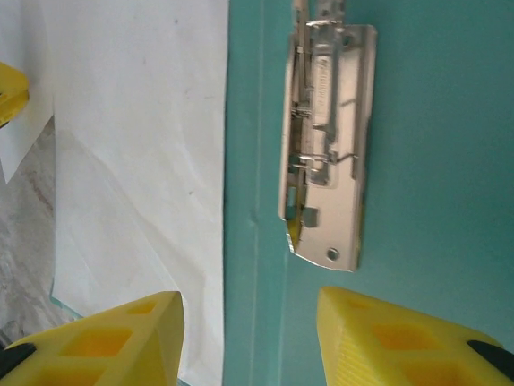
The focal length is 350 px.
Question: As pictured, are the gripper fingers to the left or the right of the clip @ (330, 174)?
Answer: left

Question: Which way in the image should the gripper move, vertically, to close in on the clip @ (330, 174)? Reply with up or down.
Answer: up

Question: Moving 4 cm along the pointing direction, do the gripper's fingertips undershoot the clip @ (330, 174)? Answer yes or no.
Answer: yes

